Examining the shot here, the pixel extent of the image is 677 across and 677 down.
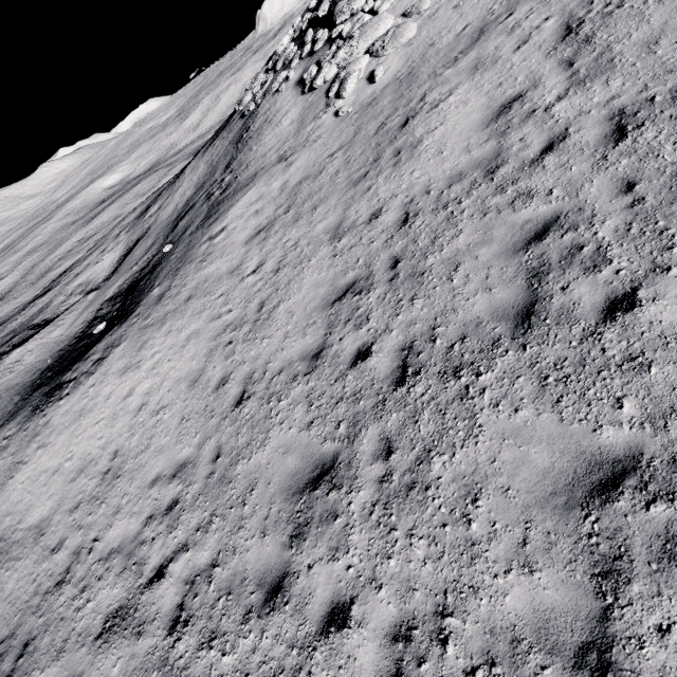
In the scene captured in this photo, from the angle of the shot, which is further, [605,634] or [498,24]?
[498,24]

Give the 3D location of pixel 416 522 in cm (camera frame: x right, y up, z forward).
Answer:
(109, -258, 475)

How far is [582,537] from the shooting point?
379 centimetres

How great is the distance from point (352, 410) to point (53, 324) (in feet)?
78.2

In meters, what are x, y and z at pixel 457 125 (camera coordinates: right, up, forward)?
(3.08, 5.52, 8.77)

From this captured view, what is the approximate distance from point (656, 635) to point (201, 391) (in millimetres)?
9032

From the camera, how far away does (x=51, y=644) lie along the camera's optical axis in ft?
23.1

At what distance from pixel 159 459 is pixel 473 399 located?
7645mm

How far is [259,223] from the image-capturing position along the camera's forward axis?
12.5 m

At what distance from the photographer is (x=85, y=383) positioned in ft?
41.5

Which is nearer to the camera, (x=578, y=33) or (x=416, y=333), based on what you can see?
(x=416, y=333)

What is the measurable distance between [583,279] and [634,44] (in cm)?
579

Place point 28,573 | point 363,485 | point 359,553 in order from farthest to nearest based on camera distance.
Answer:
point 28,573
point 363,485
point 359,553

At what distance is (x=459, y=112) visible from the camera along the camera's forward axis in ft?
29.3

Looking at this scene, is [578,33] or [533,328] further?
[578,33]

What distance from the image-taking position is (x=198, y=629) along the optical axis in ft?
18.6

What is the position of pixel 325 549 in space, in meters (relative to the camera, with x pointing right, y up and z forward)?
(-0.20, -3.27, 5.24)

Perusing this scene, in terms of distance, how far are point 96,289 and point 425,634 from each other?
2598cm

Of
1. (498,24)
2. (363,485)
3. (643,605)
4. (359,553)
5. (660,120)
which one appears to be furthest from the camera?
(498,24)

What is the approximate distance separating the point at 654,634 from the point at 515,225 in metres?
5.86

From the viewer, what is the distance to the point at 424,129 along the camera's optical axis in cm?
945

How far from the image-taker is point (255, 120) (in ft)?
62.5

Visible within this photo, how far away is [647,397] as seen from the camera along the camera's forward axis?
4.09 meters
